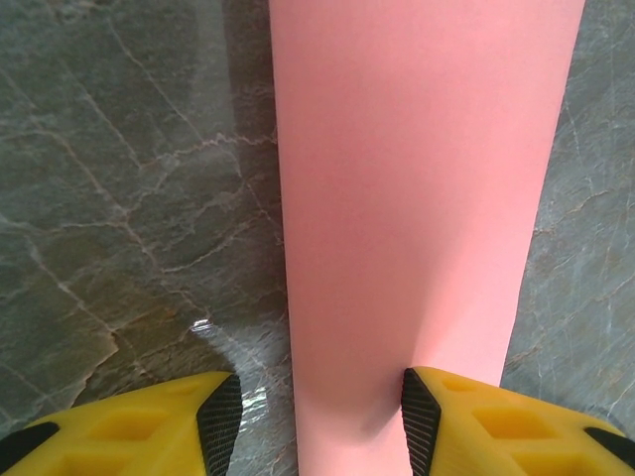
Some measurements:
Note to self: check how much farther the surface at [587, 222] is from the camera than the surface at [264, 140]. (Unit: centimeters)
Approximately 6 centimeters.
Note to self: check how much farther the surface at [596, 181] is from the camera than the surface at [379, 253]. (Unit: centimeters)
Approximately 5 centimeters.
Note to self: check how much farther the surface at [578, 237] is from the camera than the surface at [439, 141]. (Unit: centimeters)
Approximately 6 centimeters.
I'd like the distance from the camera to the surface at [298, 291]. (Unit: centimeters)
It's about 8 centimeters away.
Calculate the distance from the surface at [439, 141] to the surface at [298, 291]. (Unit: centimeters)
Estimated: 4 centimeters.
how far the surface at [578, 237] from the surface at [379, 253]
(Unit: centimeters)
About 10 centimeters.
